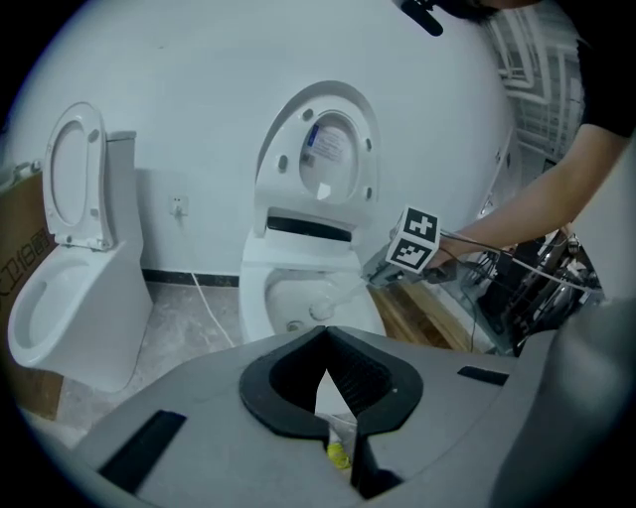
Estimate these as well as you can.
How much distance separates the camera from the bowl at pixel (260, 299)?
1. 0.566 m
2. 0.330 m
2.
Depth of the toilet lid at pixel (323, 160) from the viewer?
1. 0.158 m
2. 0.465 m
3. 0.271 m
2.
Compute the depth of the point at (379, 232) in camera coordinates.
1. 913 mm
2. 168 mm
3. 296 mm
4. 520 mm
1.
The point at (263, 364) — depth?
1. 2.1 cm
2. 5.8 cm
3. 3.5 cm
2.
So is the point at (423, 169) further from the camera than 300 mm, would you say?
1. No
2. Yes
2.
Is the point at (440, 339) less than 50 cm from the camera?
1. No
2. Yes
1.
